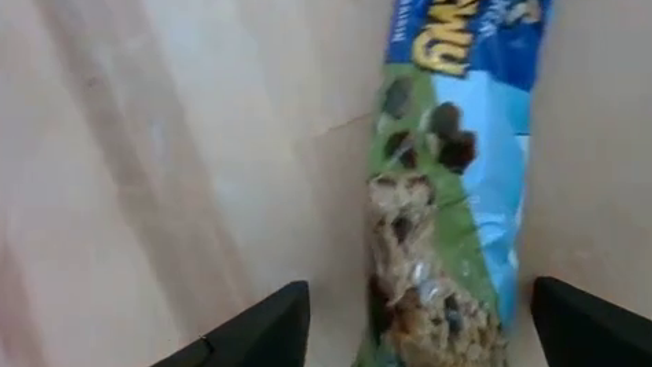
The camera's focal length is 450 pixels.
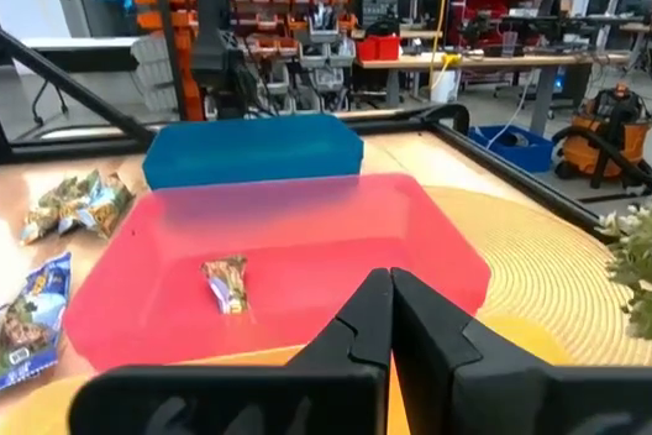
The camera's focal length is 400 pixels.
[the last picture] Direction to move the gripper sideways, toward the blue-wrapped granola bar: left.
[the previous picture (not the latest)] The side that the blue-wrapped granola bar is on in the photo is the right.
